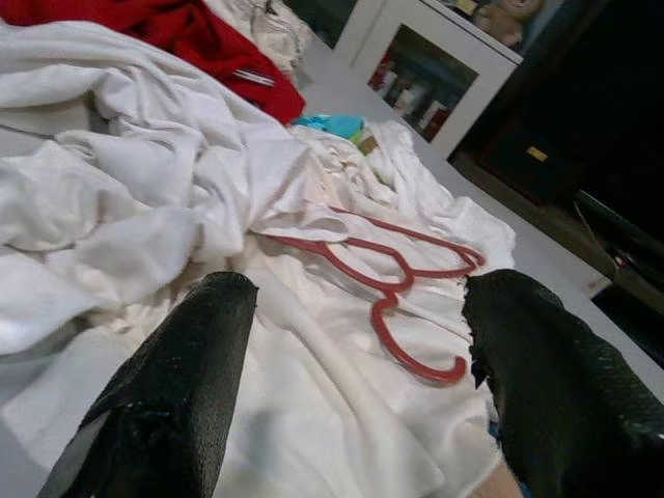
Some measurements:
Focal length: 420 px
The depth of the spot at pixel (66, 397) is 16.9 centimeters.
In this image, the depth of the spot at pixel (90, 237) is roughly 22.5 centimeters.
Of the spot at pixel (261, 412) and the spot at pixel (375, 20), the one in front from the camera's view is the spot at pixel (261, 412).
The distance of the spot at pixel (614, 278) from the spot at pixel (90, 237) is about 142.0 centimeters.
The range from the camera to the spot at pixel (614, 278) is 124.7 centimeters.
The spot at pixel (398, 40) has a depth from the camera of 118.4 centimeters.
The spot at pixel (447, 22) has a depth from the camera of 110.1 centimeters.
